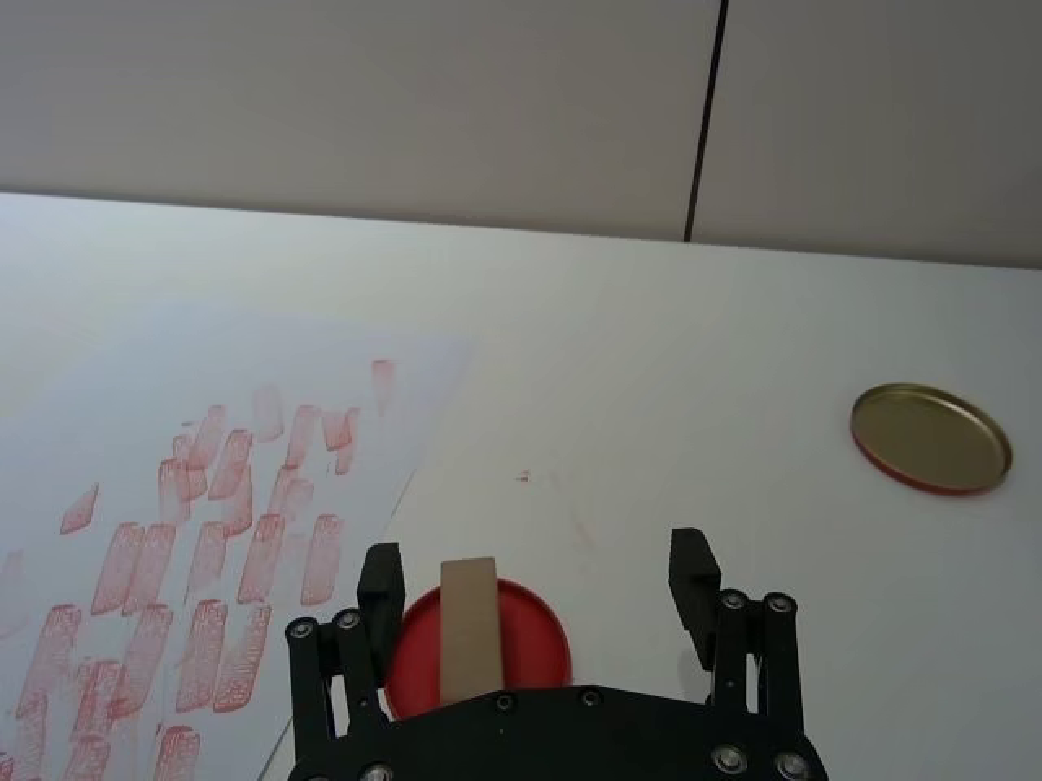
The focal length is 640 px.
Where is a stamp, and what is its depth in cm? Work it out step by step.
Position in the image: (469, 628)
Opposite edges: (440, 632), (499, 628)
Apparent size = sqrt((499 - 440)**2 + (632 - 628)**2) = 59 px
True size ~ 1.9 cm
Distance from the camera = focal length * true size / apparent size = 640 * 1.9 / 59 = 20.6 cm
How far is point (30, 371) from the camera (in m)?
0.356
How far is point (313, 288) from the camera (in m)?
0.398
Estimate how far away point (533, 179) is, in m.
0.417
